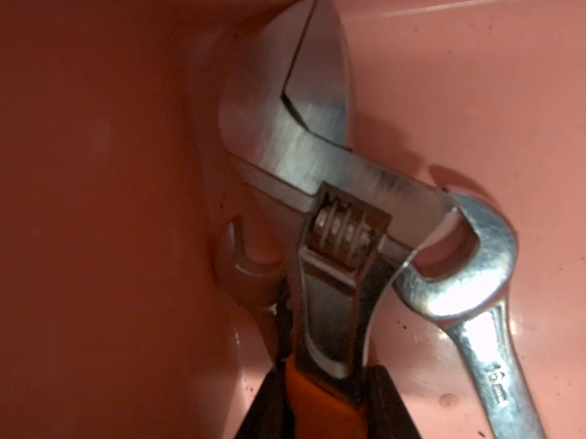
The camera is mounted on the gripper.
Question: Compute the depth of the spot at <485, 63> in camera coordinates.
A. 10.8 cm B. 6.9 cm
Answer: B. 6.9 cm

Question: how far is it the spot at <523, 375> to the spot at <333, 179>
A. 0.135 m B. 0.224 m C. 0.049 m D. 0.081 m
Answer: D. 0.081 m

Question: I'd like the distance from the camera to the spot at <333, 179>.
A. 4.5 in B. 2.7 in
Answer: B. 2.7 in

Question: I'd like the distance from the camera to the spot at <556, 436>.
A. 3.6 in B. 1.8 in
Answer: A. 3.6 in

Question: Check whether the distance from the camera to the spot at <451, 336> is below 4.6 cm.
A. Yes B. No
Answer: B. No

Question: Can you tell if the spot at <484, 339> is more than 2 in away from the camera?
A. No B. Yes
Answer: B. Yes

